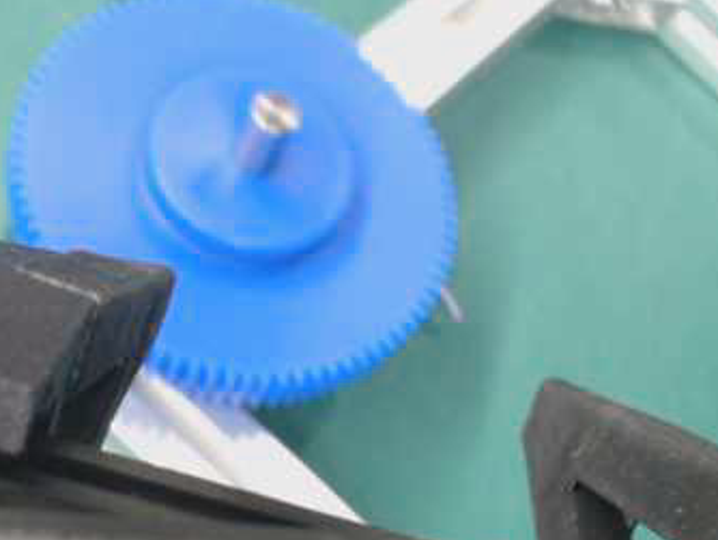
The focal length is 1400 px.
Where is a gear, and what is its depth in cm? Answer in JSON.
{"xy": [207, 134], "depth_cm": 34.3}
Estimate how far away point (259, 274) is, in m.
0.349
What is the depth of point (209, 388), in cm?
34.3
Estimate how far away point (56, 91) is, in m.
0.345
